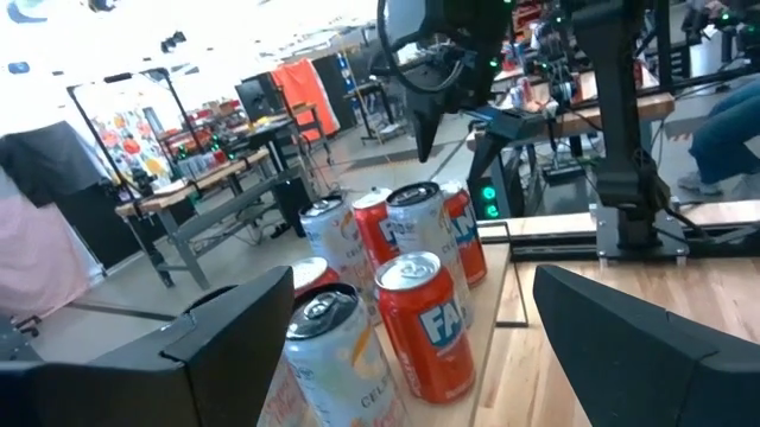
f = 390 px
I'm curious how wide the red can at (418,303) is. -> ~6.0 centimetres.
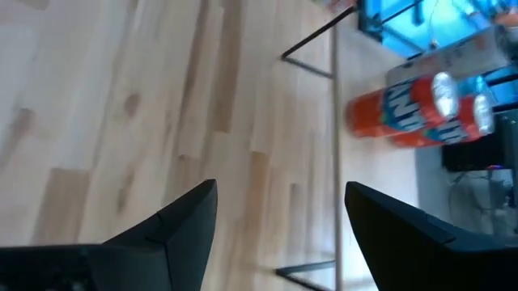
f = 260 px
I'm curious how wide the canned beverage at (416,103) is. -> ~5.9 centimetres.
